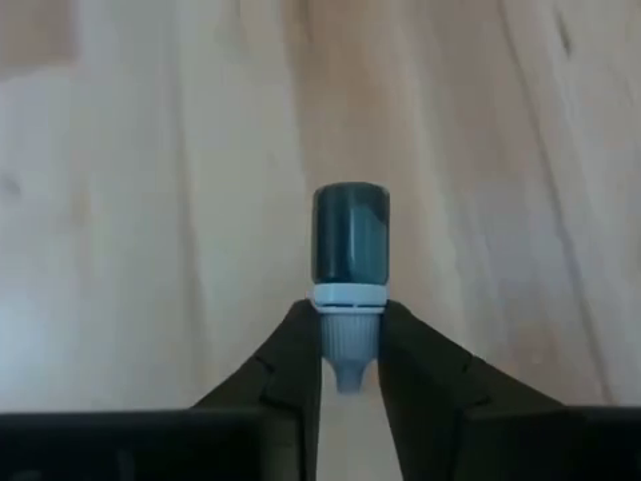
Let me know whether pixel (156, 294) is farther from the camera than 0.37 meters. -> No.
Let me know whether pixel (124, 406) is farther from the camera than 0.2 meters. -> No.
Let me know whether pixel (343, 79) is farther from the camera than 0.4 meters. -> No.
